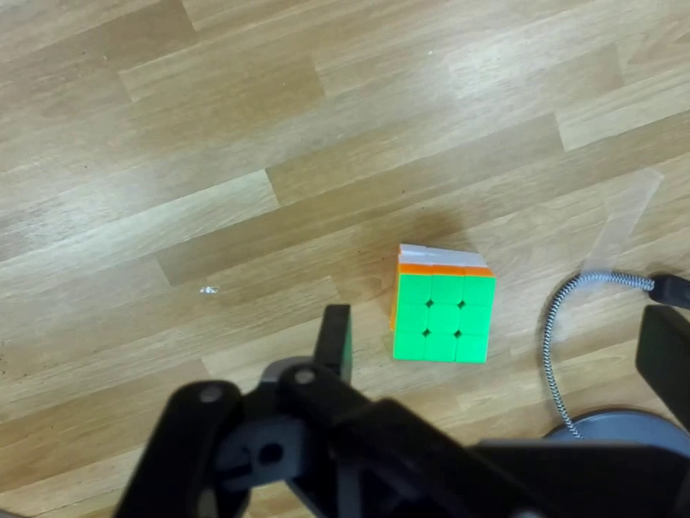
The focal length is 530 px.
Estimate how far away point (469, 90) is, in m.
0.32
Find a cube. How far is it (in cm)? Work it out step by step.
Position in the image: (445, 278)
Edges: (394, 301), (491, 311)
Span in pixels = √((491 - 394)² + (311 - 301)²) = 98 px
Real span ≈ 5.5 cm
Distance from the camera = focal length · real span / span in pixels = 530 · 5.5 / 98 = 29.7 cm
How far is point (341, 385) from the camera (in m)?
0.11
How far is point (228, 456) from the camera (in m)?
0.10
